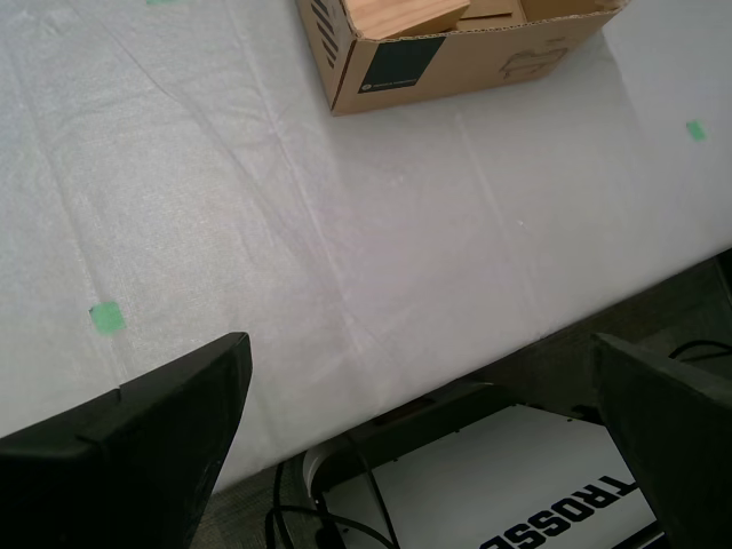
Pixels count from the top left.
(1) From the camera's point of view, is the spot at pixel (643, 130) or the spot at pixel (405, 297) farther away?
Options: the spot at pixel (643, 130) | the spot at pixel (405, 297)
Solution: the spot at pixel (643, 130)
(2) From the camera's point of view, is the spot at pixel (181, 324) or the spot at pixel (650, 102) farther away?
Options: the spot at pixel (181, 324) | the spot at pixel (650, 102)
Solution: the spot at pixel (650, 102)
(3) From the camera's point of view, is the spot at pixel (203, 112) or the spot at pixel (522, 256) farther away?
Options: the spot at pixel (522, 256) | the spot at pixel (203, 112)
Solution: the spot at pixel (522, 256)
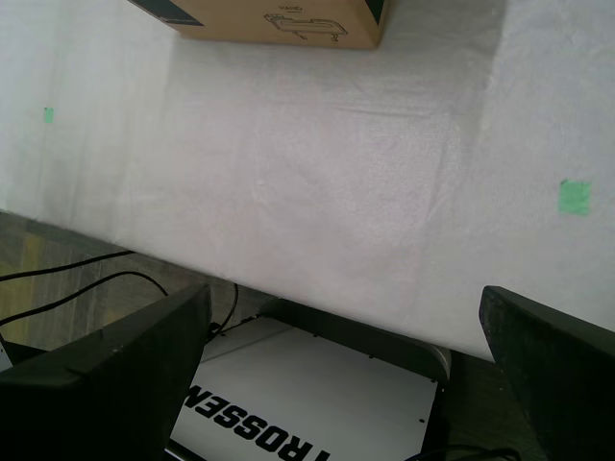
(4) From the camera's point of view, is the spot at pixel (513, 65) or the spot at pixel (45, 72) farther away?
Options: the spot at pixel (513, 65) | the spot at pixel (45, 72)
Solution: the spot at pixel (45, 72)
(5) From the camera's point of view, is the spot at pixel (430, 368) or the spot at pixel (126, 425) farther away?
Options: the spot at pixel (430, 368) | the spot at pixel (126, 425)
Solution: the spot at pixel (430, 368)
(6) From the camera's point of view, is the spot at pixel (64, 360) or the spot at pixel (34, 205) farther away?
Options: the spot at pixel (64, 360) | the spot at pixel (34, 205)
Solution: the spot at pixel (34, 205)
